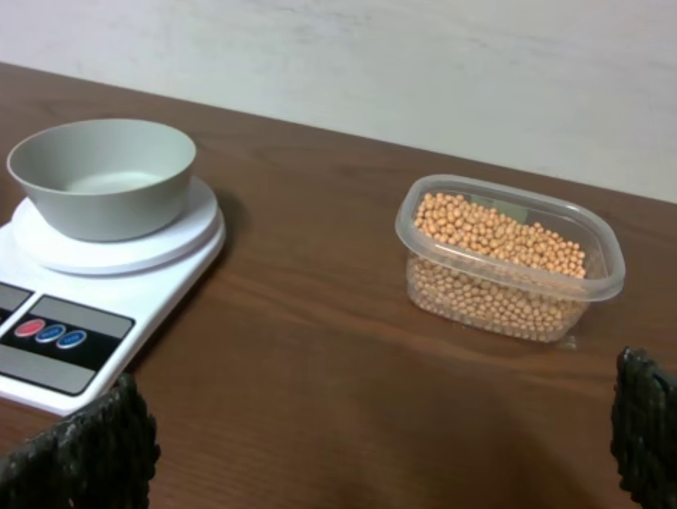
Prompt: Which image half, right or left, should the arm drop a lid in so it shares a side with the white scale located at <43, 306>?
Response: Left

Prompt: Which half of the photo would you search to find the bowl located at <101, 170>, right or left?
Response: Left

